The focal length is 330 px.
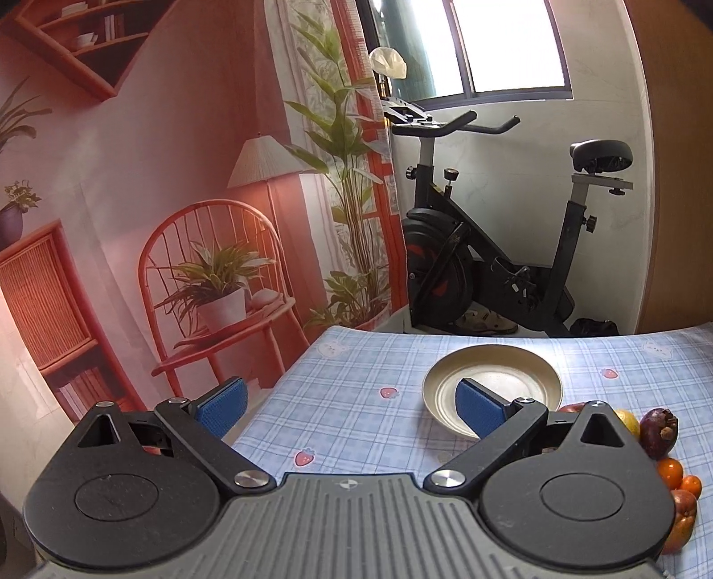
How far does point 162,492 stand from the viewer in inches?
1.92

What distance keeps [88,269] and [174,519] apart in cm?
77.2

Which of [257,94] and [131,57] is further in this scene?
[257,94]

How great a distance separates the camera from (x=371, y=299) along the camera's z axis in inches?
46.89

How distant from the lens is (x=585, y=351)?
0.448m

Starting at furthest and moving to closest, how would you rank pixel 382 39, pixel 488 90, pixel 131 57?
pixel 382 39 > pixel 488 90 > pixel 131 57

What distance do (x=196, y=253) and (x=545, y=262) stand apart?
1.288m

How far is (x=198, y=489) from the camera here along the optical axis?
52 millimetres

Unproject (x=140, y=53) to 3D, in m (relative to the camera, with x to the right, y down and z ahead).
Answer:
(-0.497, -0.585, 0.503)

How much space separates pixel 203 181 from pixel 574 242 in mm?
1069

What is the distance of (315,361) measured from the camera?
588 mm

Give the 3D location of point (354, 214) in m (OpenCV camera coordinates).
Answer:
(0.013, -0.279, 1.066)

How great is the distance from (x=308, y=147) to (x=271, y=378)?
704 millimetres

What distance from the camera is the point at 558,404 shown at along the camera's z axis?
340 millimetres

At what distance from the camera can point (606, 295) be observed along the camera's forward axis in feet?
3.467

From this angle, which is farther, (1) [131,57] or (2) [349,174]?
(2) [349,174]

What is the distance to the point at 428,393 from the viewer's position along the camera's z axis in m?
0.431

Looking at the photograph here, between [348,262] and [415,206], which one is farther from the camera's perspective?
[415,206]

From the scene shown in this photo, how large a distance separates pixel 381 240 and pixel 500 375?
2.614 ft

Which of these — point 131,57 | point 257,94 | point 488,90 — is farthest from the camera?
point 488,90

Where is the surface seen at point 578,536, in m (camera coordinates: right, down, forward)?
(0.039, 0.040, 0.035)

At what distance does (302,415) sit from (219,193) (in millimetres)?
587

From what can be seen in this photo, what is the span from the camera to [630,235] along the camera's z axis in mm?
893
